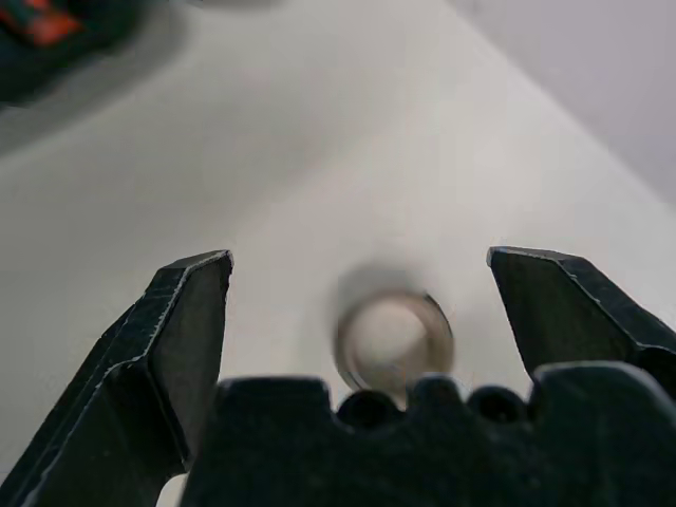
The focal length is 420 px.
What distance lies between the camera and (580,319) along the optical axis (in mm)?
69

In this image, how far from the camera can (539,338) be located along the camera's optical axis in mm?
83

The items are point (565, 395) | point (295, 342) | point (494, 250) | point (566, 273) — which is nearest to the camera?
point (565, 395)

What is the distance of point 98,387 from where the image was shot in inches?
2.13

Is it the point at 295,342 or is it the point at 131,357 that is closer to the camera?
the point at 131,357

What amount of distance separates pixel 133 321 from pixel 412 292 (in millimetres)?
144

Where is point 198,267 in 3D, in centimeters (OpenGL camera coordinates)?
(-2.6, -0.3, -7.9)

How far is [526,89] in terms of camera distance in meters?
0.250

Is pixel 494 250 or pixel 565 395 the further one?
pixel 494 250

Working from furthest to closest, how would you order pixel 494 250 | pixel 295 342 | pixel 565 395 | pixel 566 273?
pixel 295 342
pixel 494 250
pixel 566 273
pixel 565 395

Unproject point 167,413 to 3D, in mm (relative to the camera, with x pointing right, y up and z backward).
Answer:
(-25, -24, -61)

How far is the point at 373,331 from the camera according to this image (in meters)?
0.181

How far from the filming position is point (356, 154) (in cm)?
20.6

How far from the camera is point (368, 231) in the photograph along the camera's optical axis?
0.195 m

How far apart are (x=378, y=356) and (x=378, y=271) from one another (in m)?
0.037

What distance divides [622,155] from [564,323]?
0.240 metres

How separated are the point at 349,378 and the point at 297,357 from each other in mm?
24

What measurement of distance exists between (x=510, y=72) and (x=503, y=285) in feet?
0.664

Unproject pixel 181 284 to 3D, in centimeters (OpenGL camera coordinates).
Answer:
(-2.6, -0.6, -7.1)

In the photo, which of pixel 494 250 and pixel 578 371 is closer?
pixel 578 371

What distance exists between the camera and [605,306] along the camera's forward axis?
0.064 m

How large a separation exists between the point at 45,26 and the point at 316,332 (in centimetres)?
16.3

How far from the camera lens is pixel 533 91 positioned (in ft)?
0.826
